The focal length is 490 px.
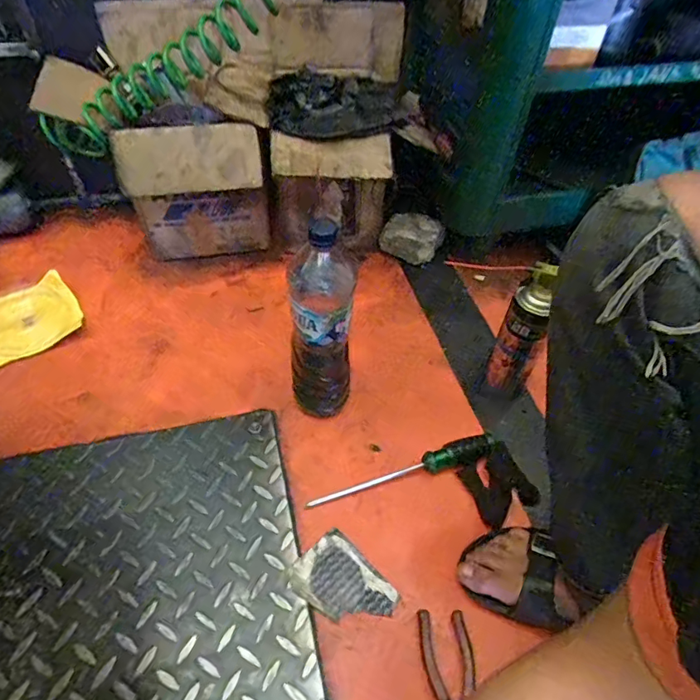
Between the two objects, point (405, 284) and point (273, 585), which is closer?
point (273, 585)

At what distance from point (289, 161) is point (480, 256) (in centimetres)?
41.6

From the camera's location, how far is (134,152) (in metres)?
0.770

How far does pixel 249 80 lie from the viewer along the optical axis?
0.881 metres

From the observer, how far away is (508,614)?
0.551 meters

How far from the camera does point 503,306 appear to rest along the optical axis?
0.920 meters

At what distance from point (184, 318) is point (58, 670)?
529 millimetres

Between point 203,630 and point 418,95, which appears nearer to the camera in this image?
point 203,630

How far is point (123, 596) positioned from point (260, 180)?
2.110 ft

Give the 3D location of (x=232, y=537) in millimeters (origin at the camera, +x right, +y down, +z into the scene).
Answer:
(-147, 235, 611)

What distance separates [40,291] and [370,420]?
61.9 centimetres

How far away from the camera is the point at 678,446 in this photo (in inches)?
14.93

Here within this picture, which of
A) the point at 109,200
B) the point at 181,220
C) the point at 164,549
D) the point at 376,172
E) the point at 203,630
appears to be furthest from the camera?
the point at 109,200

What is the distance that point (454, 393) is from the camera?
0.785 metres

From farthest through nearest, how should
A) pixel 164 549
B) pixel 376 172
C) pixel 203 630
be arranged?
pixel 376 172
pixel 164 549
pixel 203 630

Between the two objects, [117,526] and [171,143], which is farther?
[171,143]

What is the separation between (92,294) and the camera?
0.877 m

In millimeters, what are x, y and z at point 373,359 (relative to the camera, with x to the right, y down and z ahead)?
(40, 16, 831)

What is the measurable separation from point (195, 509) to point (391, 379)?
0.355 metres

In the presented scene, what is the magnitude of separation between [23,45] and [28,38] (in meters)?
0.019

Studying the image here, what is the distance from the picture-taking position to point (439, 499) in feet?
2.150

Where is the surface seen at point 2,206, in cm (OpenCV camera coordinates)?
(-70.9, -29.3, 99.6)

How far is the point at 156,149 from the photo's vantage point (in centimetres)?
76.9
